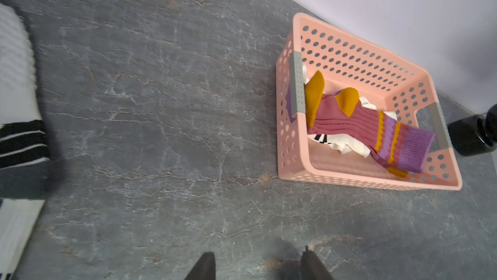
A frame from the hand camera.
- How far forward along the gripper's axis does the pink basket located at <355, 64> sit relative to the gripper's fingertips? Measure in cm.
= 30.6
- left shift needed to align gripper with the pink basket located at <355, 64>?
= no
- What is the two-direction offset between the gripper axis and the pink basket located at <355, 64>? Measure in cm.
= 18.0 right and 7.3 up
